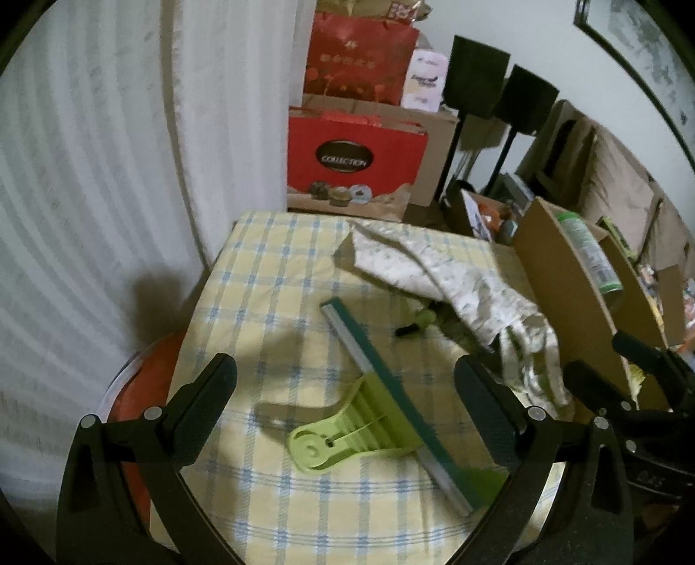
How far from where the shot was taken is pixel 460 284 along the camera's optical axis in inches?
10.11

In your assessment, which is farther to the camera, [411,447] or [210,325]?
[210,325]

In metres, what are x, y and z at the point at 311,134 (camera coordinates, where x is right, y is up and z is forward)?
(-0.066, 0.288, 0.473)

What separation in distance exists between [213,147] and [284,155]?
199 millimetres

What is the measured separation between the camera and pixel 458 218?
0.660 metres

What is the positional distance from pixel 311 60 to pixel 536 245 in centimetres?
55.0

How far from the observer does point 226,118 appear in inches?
9.33

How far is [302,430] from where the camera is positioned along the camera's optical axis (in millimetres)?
152

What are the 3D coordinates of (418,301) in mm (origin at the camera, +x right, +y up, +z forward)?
(77, -22, 271)

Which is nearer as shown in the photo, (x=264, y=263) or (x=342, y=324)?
(x=342, y=324)

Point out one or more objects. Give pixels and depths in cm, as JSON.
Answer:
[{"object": "small table", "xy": [278, 269], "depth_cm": 27.7}]

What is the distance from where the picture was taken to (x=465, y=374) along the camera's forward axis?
0.314 feet

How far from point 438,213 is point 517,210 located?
0.261m

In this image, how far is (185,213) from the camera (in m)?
0.262

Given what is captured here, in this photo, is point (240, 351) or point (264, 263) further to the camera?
point (264, 263)

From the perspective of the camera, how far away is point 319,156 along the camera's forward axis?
20.07 inches

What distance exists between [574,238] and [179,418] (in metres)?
0.418

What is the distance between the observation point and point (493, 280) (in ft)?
0.844
